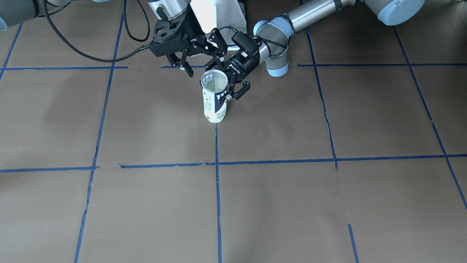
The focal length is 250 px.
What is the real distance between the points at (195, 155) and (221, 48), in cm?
38.4
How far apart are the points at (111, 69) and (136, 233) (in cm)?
61.4
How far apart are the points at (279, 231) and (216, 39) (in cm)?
56.7
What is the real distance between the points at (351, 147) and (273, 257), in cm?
45.5
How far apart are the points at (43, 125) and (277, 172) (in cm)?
80.7
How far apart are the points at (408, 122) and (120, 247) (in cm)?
105.4
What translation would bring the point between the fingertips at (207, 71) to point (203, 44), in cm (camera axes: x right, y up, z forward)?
-0.2, 4.5, -8.1
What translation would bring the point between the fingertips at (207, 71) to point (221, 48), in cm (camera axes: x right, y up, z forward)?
4.0, 3.6, -7.7
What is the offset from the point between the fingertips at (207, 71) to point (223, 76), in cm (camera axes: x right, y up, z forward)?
3.6, 0.9, 9.1
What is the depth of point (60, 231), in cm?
72.6
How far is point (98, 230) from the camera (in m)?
0.736
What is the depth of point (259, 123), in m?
0.898
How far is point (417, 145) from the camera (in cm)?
88.9
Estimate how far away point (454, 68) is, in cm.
105.1
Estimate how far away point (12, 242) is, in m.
0.713
